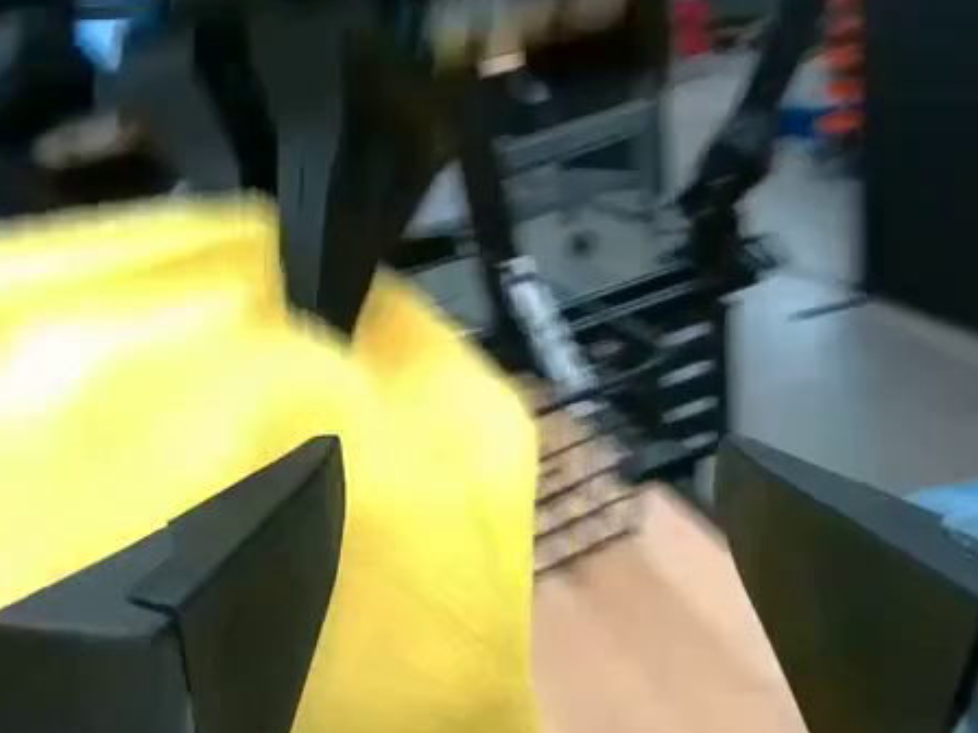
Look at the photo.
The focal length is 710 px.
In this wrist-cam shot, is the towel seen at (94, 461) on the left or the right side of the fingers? left
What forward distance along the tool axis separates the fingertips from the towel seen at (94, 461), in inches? 0.2
